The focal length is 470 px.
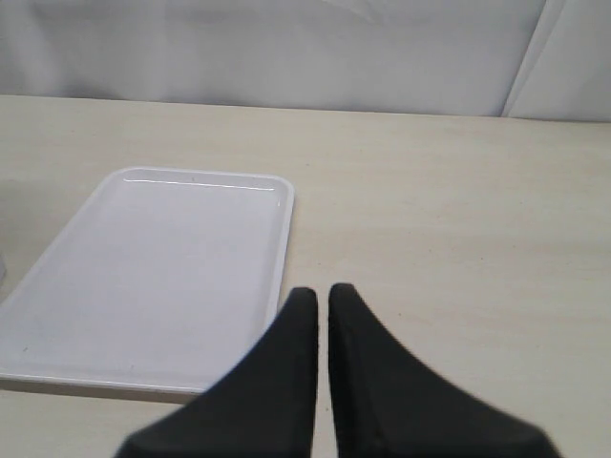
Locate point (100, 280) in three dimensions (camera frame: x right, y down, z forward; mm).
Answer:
(-162, 56, 377)

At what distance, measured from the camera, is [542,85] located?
2.115 ft

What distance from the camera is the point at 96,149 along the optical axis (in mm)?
556

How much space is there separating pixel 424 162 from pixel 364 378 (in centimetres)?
51.5

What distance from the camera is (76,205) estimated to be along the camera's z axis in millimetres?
462

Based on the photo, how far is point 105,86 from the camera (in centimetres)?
67.0

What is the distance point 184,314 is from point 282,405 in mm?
304

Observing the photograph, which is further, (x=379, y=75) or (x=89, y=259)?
(x=379, y=75)

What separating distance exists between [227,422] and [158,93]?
26.45 inches

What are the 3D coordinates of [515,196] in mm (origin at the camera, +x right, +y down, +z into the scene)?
(227, -15, 510)

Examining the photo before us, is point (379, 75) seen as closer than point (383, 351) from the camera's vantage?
No

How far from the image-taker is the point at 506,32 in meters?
0.619

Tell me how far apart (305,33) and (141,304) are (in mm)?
425

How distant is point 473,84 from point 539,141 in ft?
0.386

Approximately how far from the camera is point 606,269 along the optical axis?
16.56 inches

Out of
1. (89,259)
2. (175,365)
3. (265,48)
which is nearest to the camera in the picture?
(175,365)

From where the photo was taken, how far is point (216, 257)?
0.406m

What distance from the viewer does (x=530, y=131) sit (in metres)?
0.646

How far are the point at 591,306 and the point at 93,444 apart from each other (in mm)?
373

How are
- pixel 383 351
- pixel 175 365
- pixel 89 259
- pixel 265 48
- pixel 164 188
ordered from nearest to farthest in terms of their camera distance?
1. pixel 383 351
2. pixel 175 365
3. pixel 89 259
4. pixel 164 188
5. pixel 265 48

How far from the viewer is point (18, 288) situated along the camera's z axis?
0.364 meters

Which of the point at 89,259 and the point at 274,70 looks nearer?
the point at 89,259

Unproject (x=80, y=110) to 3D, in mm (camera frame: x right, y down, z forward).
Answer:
(-303, -135, 642)
